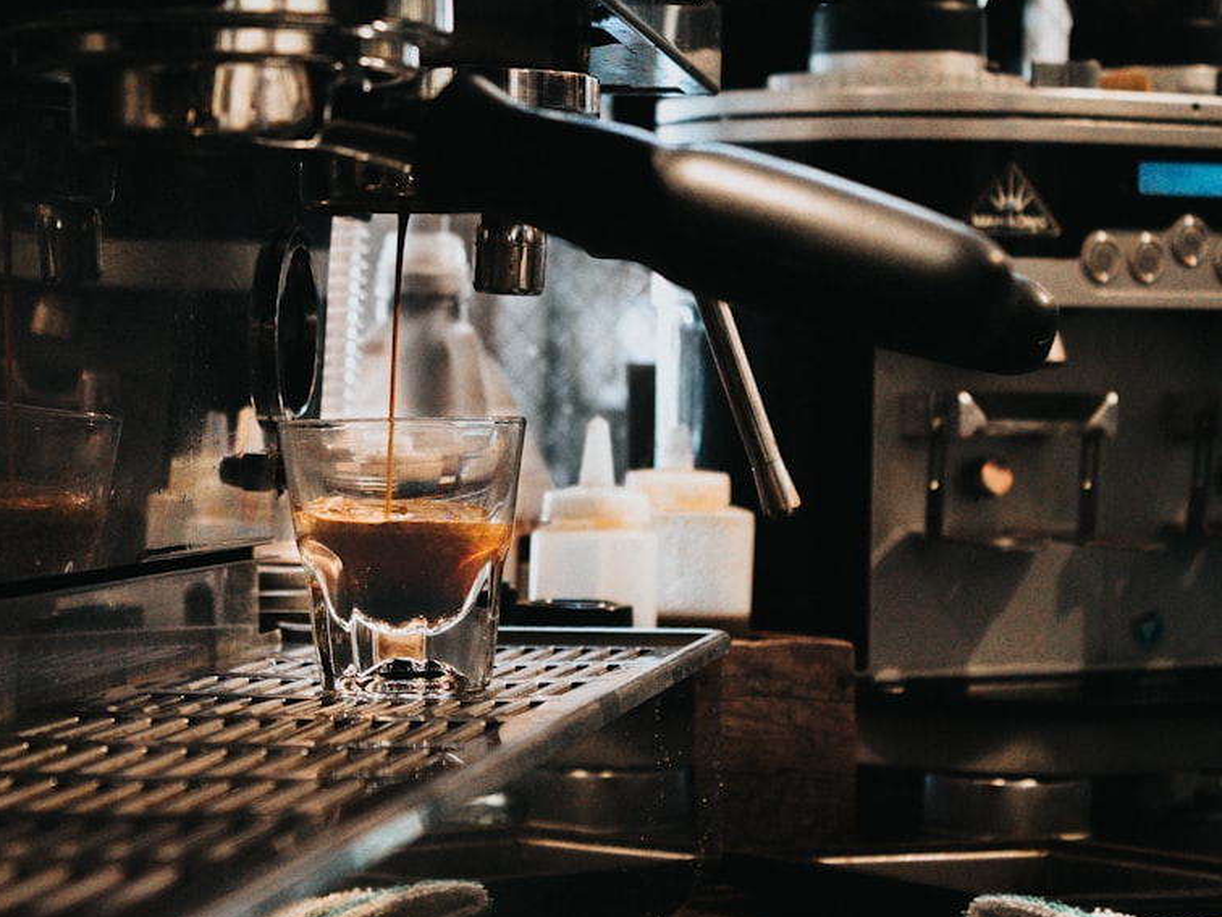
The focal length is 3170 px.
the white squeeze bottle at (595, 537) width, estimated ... 0.06 m
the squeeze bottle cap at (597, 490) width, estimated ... 0.05 m
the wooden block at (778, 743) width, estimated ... 0.07 m
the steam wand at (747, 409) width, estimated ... 0.01 m
